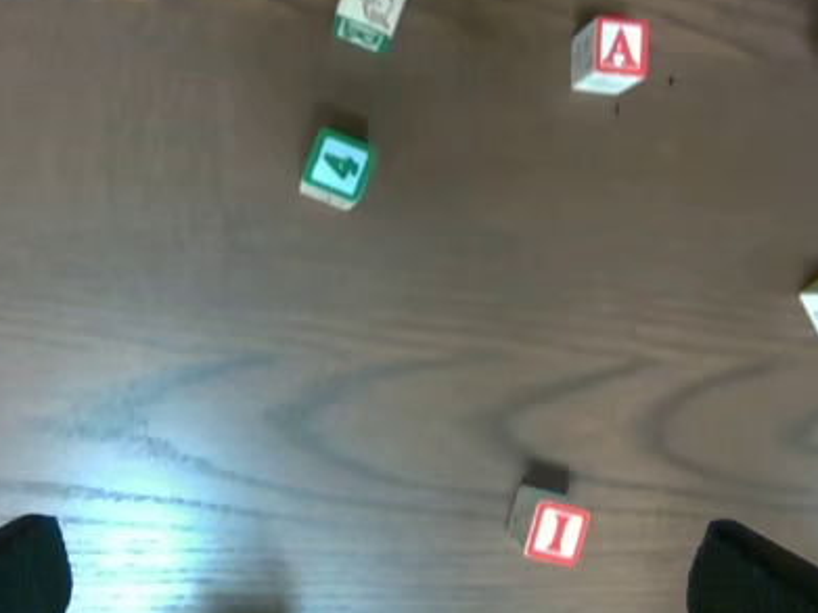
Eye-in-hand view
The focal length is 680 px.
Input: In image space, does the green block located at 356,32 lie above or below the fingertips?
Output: In the shot, the green block located at 356,32 is above the fingertips.
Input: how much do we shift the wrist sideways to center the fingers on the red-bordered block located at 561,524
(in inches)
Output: 3.9 inches right, approximately.
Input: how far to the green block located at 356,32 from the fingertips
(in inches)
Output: The gap is 12.2 inches.
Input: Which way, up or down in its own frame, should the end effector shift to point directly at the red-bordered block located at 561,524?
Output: Shift down.
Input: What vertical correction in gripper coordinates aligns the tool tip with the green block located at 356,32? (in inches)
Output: Shift 1.9 inches up.
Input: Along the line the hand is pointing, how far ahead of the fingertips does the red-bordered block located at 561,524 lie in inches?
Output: It's 7.9 inches.
